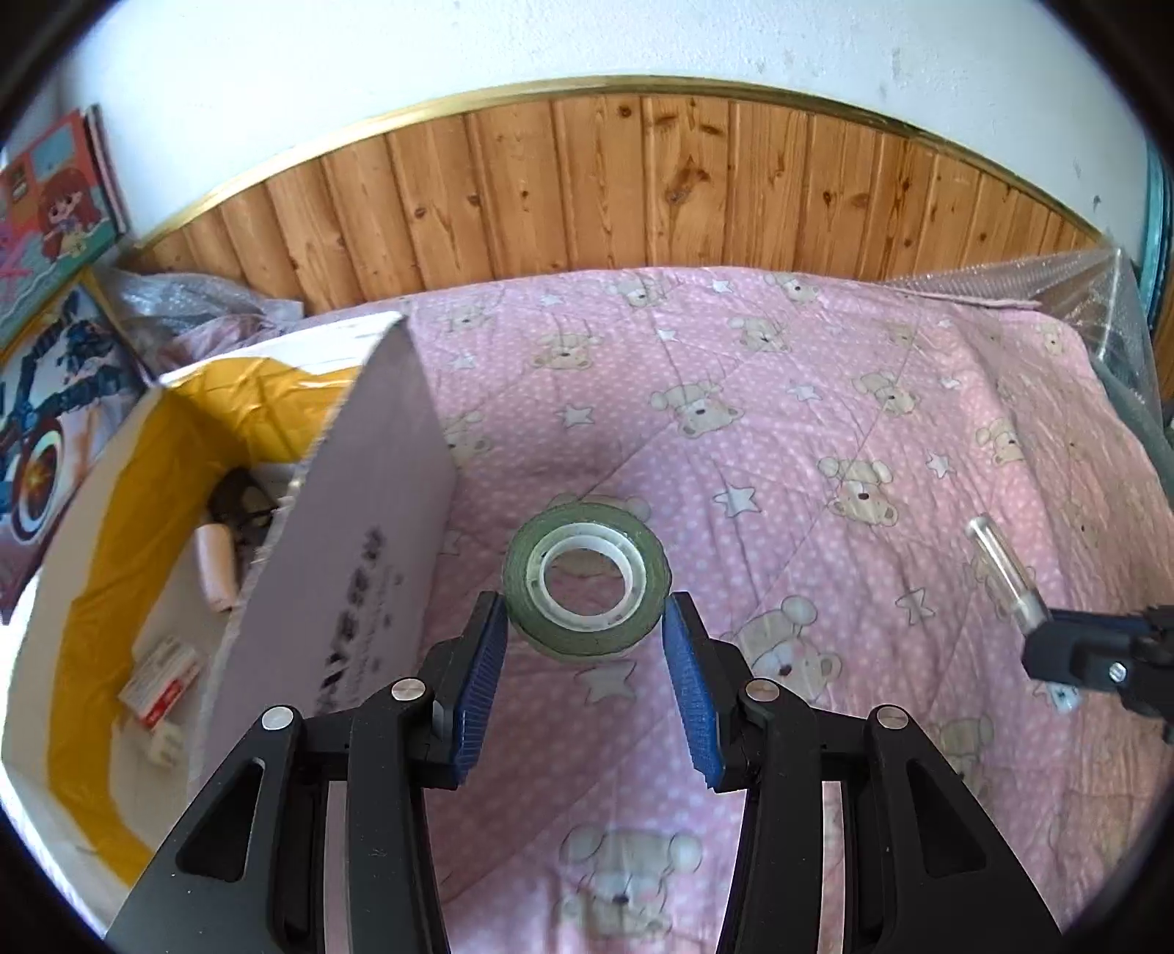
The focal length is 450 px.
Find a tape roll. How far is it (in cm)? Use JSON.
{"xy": [601, 528], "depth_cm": 13.2}
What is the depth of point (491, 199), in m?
0.422
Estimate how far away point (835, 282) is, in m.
0.436
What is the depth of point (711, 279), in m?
0.445
